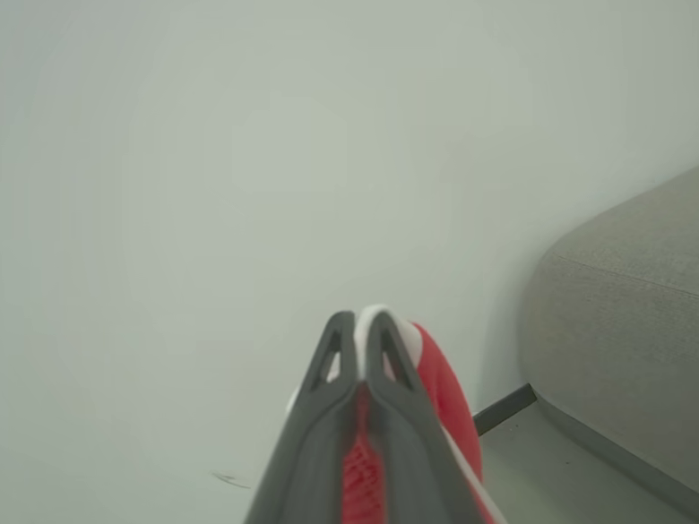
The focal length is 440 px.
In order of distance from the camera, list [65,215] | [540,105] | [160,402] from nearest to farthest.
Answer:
[65,215] → [160,402] → [540,105]

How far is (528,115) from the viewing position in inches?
21.22

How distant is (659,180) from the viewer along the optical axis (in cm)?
65.4

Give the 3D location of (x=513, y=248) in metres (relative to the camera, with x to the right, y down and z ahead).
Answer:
(0.221, -0.018, 0.584)

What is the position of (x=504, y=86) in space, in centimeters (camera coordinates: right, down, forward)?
(18.2, -20.5, 51.7)

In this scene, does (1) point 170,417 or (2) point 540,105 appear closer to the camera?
(1) point 170,417

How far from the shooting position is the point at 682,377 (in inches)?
16.01

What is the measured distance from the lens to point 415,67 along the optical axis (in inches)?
18.35

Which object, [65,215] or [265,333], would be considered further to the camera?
[265,333]

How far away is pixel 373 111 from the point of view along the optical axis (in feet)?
1.501

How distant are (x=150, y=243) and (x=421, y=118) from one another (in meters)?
0.303

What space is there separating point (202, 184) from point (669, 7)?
0.668m

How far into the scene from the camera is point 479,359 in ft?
2.044

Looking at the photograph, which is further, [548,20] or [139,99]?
[548,20]

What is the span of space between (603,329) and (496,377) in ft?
0.653

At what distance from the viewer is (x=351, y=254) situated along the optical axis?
489 millimetres

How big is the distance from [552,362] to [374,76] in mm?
414

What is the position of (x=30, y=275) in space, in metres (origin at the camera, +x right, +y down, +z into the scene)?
(-0.266, 0.011, 0.367)

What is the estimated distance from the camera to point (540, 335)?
0.573 meters

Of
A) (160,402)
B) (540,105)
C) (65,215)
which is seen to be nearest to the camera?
(65,215)

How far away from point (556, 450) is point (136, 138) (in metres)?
0.695

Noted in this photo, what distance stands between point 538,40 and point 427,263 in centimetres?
29.5

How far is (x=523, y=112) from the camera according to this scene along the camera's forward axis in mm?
535
